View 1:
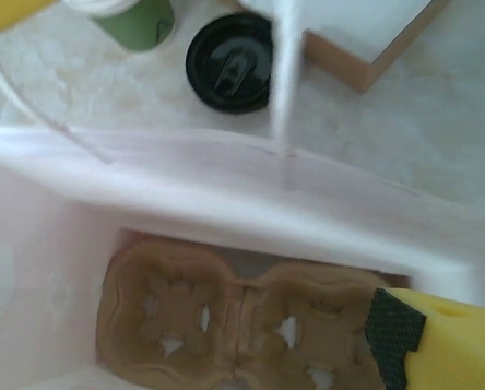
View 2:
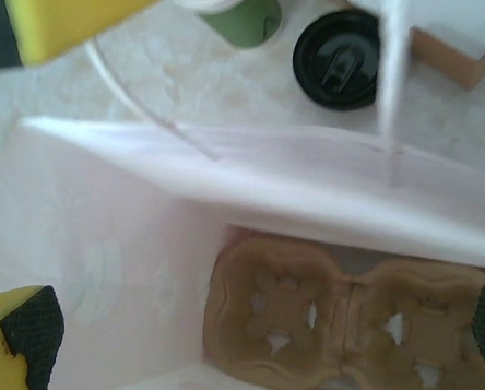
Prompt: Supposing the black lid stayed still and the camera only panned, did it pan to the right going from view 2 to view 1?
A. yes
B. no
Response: A

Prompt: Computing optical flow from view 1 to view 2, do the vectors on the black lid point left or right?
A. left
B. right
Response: B

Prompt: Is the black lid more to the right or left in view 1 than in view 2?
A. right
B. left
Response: B

